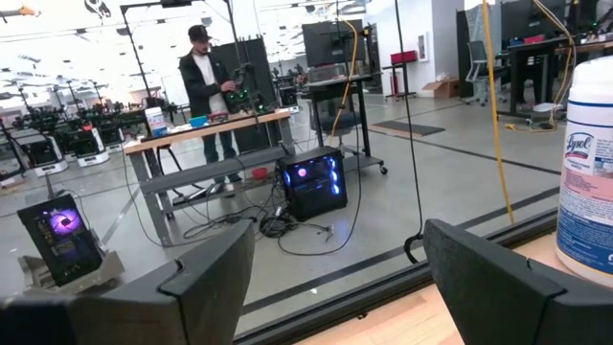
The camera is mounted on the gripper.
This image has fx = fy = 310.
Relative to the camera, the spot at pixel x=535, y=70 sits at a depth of 3096 millimeters.
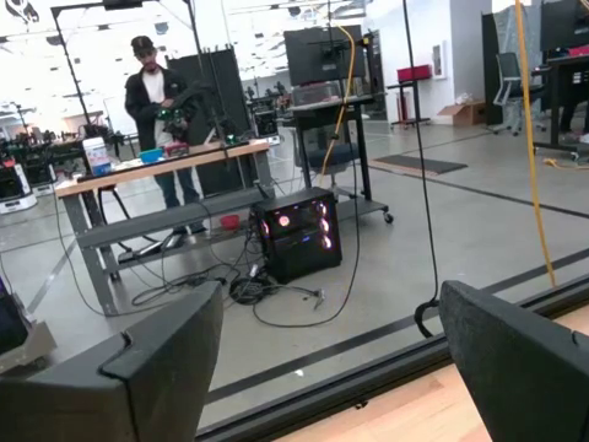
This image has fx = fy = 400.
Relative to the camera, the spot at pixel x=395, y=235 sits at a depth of 2421 millimeters.
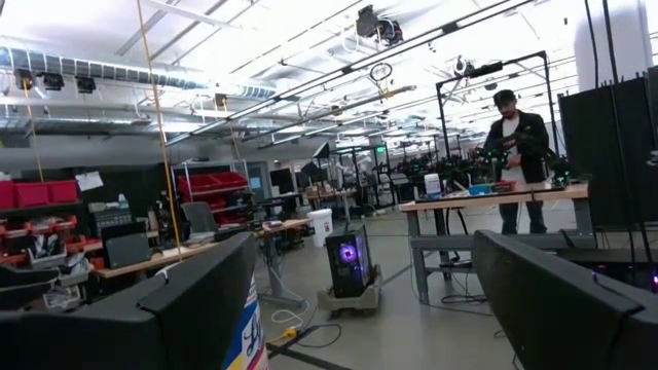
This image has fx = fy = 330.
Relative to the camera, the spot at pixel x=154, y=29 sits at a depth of 3407 millimeters.
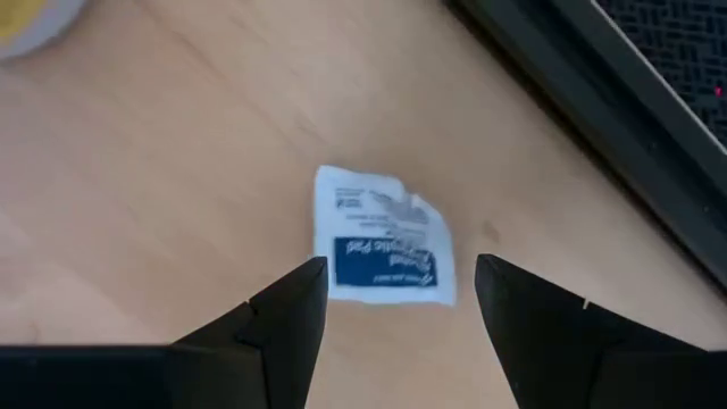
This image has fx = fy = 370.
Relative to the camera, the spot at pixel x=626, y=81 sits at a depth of 93 millimeters.
